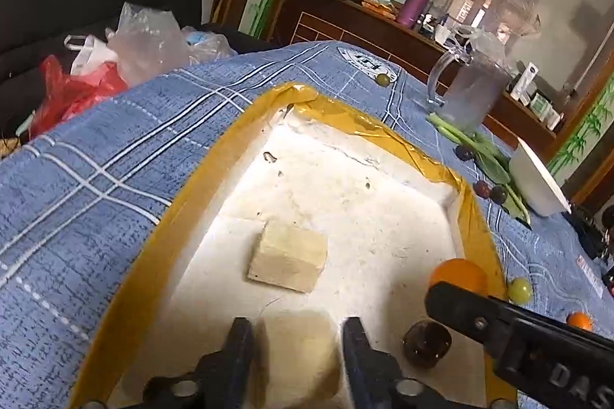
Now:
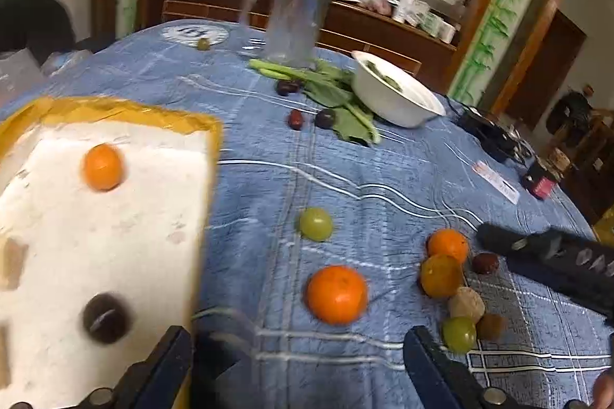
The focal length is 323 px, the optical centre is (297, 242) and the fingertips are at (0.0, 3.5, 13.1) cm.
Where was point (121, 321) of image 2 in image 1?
[444, 351]
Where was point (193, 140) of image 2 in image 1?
[437, 190]
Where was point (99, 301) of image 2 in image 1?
[434, 328]
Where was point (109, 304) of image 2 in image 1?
[442, 334]
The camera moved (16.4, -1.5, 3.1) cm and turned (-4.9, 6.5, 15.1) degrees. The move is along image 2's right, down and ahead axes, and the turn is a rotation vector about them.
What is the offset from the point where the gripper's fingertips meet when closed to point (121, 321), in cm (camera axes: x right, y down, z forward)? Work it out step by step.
Same point in image 1: (444, 351)
Lens distortion: too large to triangulate
Estimated depth ~ 14.2 cm
Right of the camera ~ -8.9 cm
Down from the camera ~ 4.0 cm
Offset = (right, down, depth) - fingertips = (-8.9, 4.0, 14.2) - (0.0, 3.5, 13.1) = (-8.9, 0.5, 1.1) cm
If I closed now, would that point be between the fingertips? no
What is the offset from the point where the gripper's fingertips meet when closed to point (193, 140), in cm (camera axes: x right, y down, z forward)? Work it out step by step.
Same point in image 1: (437, 190)
Lens distortion: too large to triangulate
Estimated depth ~ 24.8 cm
Right of the camera ~ -8.6 cm
Down from the camera ~ -8.5 cm
Offset = (right, down, depth) - fingertips = (-8.6, -8.5, 24.8) - (0.0, 3.5, 13.1) = (-8.6, -12.0, 11.7) cm
If I closed now, would that point be between the fingertips? no
